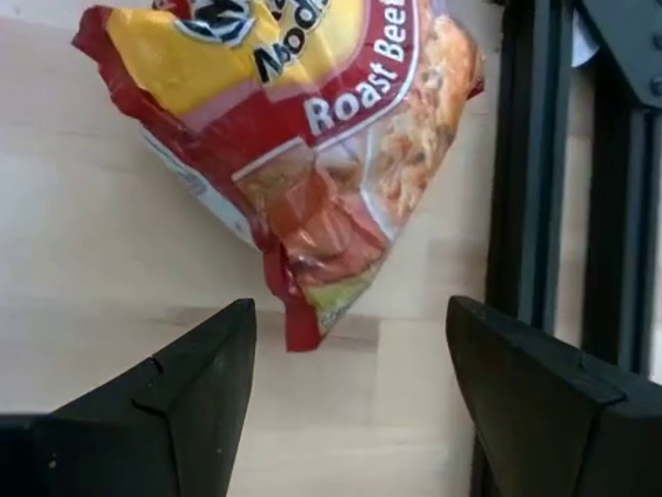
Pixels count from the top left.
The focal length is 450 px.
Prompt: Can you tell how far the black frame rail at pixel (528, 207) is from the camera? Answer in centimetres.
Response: 18.2 cm

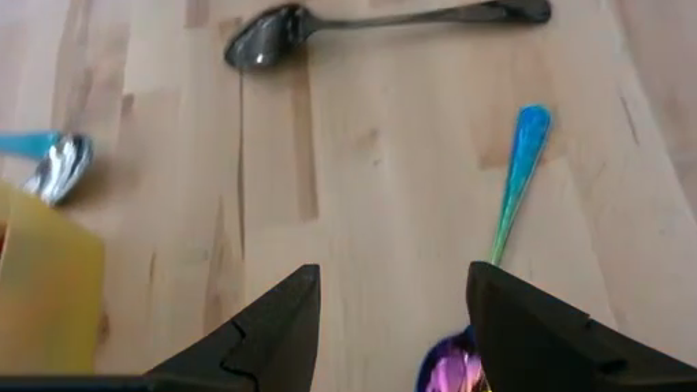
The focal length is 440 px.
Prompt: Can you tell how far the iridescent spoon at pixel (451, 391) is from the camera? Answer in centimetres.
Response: 18.1 cm

